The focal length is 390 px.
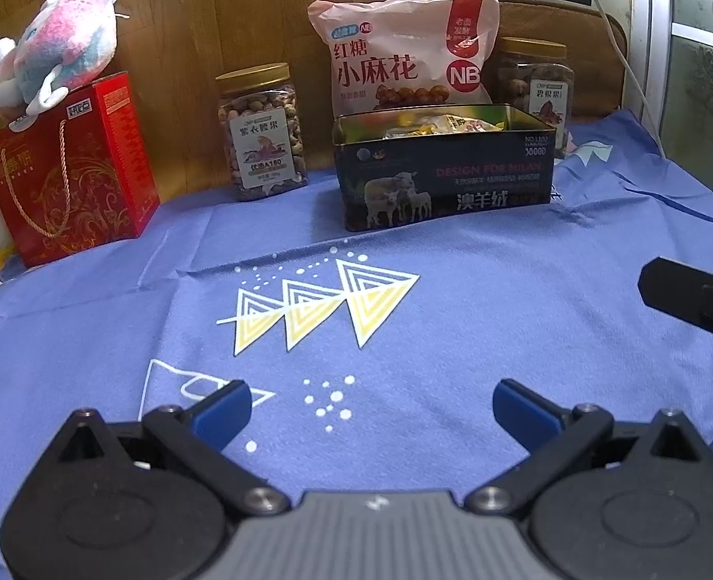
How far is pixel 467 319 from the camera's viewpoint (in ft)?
0.803

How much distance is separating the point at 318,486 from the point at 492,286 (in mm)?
180

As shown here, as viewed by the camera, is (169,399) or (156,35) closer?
(169,399)

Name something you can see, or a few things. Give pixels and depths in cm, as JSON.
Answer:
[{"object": "pink bag", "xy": [404, 57], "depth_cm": 39.0}, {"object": "nut jar", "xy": [262, 132], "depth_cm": 40.0}, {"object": "dark tin", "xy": [446, 182], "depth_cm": 32.3}]

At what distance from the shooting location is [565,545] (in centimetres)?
4.2

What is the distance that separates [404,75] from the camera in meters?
0.399

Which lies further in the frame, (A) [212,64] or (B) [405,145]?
(A) [212,64]

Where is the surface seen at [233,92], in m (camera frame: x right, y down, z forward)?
(-0.141, -0.220, 0.377)

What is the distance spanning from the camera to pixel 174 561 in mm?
42

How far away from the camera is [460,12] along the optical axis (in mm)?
375

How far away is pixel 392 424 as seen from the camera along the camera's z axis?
193mm

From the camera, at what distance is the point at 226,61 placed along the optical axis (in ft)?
1.373

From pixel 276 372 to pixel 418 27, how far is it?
1.354ft

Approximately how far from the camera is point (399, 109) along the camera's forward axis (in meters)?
0.400

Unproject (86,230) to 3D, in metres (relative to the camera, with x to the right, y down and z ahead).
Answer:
(-0.331, -0.073, 0.383)

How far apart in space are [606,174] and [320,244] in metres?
0.354

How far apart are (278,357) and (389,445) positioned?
92 mm

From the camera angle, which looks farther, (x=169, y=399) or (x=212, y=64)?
(x=212, y=64)
